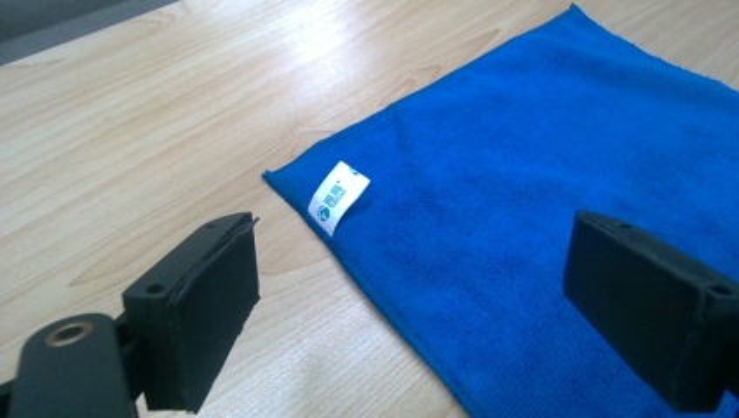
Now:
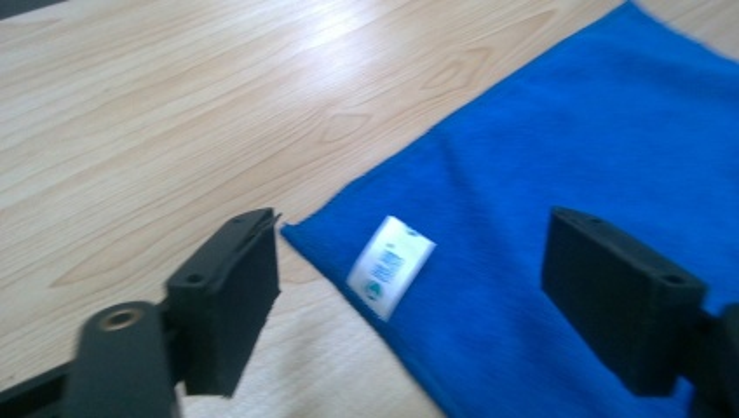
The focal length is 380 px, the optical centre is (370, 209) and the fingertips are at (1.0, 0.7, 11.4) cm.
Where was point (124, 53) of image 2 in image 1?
[120, 86]
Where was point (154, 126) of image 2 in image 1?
[149, 149]
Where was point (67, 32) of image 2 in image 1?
[70, 70]
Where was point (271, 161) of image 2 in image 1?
[249, 174]
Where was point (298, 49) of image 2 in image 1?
[273, 75]
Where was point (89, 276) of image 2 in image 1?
[100, 276]
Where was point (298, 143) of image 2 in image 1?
[272, 158]
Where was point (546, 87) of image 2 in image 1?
[491, 77]
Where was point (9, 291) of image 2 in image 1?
[36, 291]
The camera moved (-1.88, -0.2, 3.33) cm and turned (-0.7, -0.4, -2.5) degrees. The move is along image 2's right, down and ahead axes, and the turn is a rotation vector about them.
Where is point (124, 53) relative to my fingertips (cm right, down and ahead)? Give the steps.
Same point in image 1: (120, 86)
Lens distortion: small
With the camera's turn undone = (120, 86) rotated by (0.7, 0.4, 2.5) degrees = (128, 71)
Parallax in y = 71 - 53 = 18 px
Pixels from centre = 71 - 209 = -138 px
Depth = (focal length * move down - pixels from centre * move ahead) / parallax = (380 * (-0.2) - (-138) * 3.33) / 18 = (-76 - (-459.54)) / 18 = 383.54 / 18 = 21.3 cm
Right of the camera ~ -13.9 cm
Down from the camera ~ -8.9 cm
From the fingertips = (right, down, depth) - fingertips = (-13.9, -8.9, 21.3) - (1.0, 0.7, 11.4) = (-14.9, -9.6, 9.9) cm
Between the fingers? no
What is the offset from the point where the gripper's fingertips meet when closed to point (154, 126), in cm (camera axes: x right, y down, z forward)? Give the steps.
Same point in image 1: (149, 149)
Lens distortion: small
With the camera's turn undone = (149, 149) rotated by (0.7, 0.4, 2.5) degrees = (155, 135)
Parallax in y = 135 - 126 = 9 px, too small to triangulate
Depth by eye ~ 18.9 cm
Right of the camera ~ -10.9 cm
Down from the camera ~ -4.2 cm
From the fingertips = (right, down, depth) - fingertips = (-10.9, -4.2, 18.9) - (1.0, 0.7, 11.4) = (-11.9, -4.9, 7.5) cm
Between the fingers? no
